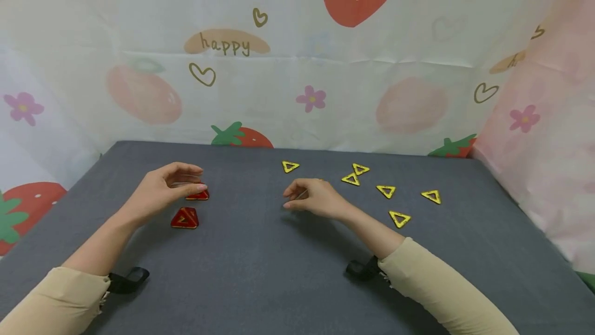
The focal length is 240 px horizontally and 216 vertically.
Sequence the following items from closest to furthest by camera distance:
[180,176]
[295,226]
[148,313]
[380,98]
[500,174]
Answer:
1. [148,313]
2. [180,176]
3. [295,226]
4. [380,98]
5. [500,174]

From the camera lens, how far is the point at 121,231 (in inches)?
12.57

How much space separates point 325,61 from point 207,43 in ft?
0.754

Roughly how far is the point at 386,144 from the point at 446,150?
17.4 centimetres

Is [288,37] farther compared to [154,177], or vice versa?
[288,37]

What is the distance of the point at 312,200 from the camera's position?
16.14 inches

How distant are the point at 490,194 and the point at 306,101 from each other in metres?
0.512

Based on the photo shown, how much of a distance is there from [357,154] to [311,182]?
281mm

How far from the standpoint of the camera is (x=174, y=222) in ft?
1.494

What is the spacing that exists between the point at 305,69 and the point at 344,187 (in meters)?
0.304

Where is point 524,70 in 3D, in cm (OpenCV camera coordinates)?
(50.2, -24.2, 53.6)

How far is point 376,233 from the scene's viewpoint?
0.361 m

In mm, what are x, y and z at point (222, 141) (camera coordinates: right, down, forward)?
(-209, -77, 642)

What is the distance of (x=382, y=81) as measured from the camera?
0.518 m

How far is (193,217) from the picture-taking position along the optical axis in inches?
18.05

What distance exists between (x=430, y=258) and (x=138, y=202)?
41.5cm

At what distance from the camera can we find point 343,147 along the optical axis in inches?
26.21

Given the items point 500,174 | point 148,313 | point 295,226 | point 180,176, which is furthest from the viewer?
point 500,174

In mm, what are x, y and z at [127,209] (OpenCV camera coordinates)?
(-242, 65, 333)

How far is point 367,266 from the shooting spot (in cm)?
37.9

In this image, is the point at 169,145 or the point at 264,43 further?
the point at 169,145

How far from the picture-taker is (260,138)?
64.1cm

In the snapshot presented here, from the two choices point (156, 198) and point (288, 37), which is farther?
point (288, 37)
